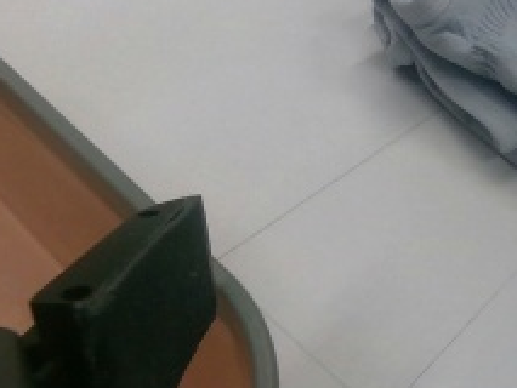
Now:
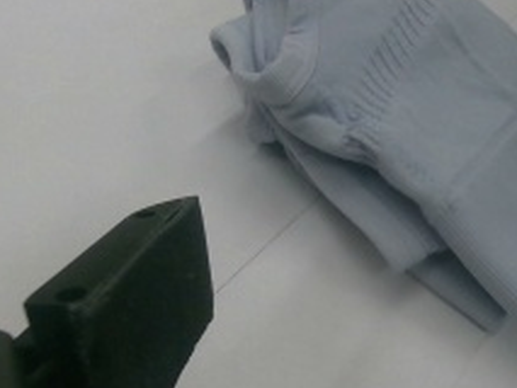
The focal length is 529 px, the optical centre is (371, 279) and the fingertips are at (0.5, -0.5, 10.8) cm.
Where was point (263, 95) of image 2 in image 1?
[410, 17]
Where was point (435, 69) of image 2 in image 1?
out of view
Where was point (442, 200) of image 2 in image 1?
out of view
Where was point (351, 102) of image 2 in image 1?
[476, 27]
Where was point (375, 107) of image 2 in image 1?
[494, 30]
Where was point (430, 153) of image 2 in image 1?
out of view
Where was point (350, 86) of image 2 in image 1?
[476, 16]
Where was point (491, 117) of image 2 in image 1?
out of view
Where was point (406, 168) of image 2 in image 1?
out of view
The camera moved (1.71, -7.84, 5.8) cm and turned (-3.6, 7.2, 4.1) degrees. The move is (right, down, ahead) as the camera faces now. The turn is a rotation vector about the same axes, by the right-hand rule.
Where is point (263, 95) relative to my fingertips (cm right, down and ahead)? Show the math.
Match in image 1: (410, 17)
Lens distortion: small
With the camera's turn undone = (410, 17) rotated by (3.6, -7.2, -4.1) degrees = (323, -26)
Shift in y = -26 - 95 = -121 px
Pixels from centre = -26 - 279 = -305 px
Depth = (focal length * move down - pixels from centre * move ahead) / shift = (529 * (-7.84) - (-305) * 5.8) / (-121) = (-4147.36 - (-1769)) / (-121) = -2378.36 / (-121) = 19.7 cm
Right of the camera = (x - centre x) * depth / focal length = (263 - 371) * 19.7 / 529 = -4.0 cm
Down from the camera = (y - centre y) * depth / focal length = (95 - 279) * 19.7 / 529 = -6.9 cm
Offset = (right, down, depth) - fingertips = (-4.0, -6.9, 19.7) - (0.5, -0.5, 10.8) = (-4.5, -6.4, 8.9) cm
Between the fingers? no
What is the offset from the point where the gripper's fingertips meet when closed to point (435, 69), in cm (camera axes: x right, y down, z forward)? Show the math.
Match in image 1: out of view, so can't triangulate
Depth ≈ 23.0 cm
Right of the camera = (x - centre x) * depth / focal length = (435 - 371) * 23.0 / 529 = 2.8 cm
Down from the camera = (y - centre y) * depth / focal length = (69 - 279) * 23.0 / 529 = -9.1 cm
Offset = (right, down, depth) - fingertips = (2.8, -9.1, 23.0) - (0.5, -0.5, 10.8) = (2.3, -8.6, 12.2) cm
Between the fingers? no
